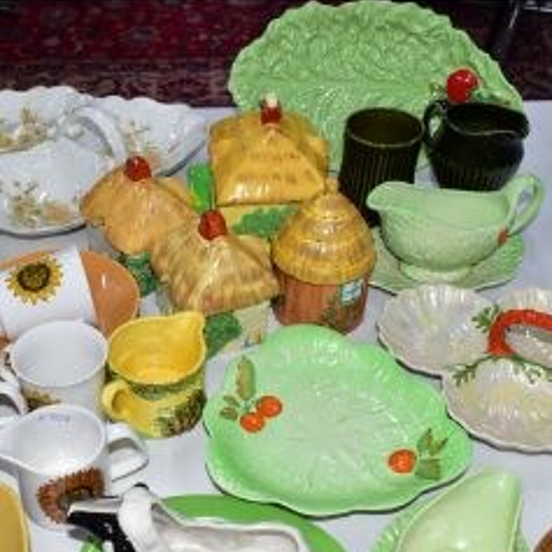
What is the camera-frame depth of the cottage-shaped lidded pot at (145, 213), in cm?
99.4
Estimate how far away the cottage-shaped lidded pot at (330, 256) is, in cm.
93.9
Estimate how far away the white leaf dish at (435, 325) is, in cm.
97.4
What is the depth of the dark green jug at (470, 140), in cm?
106.0
